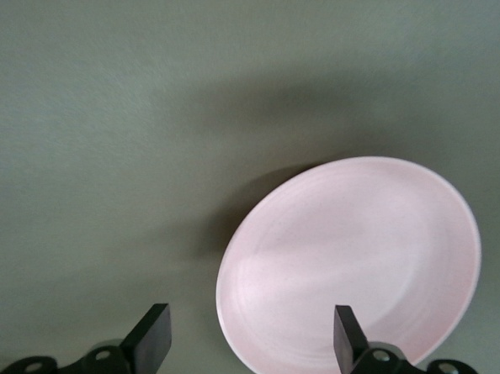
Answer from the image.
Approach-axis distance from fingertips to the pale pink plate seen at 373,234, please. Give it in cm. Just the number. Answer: 8.9
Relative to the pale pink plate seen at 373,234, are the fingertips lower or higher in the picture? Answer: Lower.
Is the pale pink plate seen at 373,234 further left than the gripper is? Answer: No.
